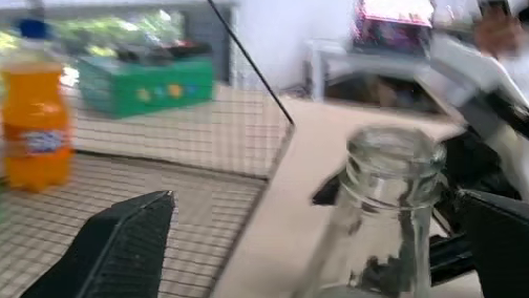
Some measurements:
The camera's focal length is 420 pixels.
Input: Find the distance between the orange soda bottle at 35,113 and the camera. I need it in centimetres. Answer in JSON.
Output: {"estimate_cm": 36.8}
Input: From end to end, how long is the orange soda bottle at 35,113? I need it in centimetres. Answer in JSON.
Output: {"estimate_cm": 15.8}
